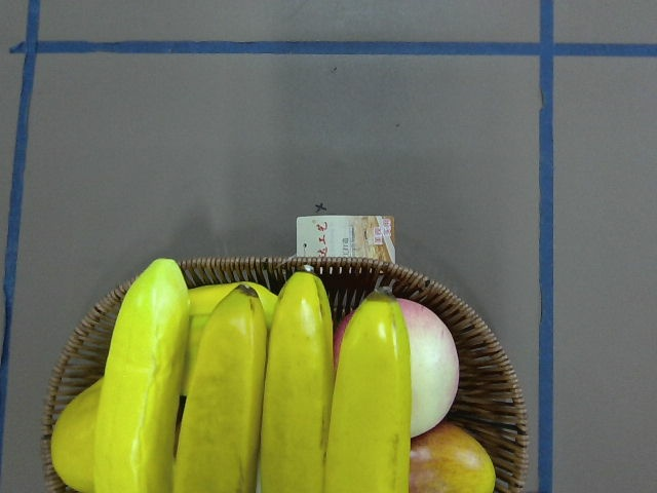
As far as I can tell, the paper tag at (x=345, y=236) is 34.5 cm from the camera.
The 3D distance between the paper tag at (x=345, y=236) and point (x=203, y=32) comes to 19.6 cm.
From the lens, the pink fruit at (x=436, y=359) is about 26.3 cm away.
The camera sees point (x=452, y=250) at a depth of 35.0 cm.
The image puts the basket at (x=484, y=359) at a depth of 31.0 cm.
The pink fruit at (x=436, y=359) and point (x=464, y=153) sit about 16.6 cm from each other.
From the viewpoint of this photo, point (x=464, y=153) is 35.5 cm away.
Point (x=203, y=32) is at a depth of 37.1 cm.
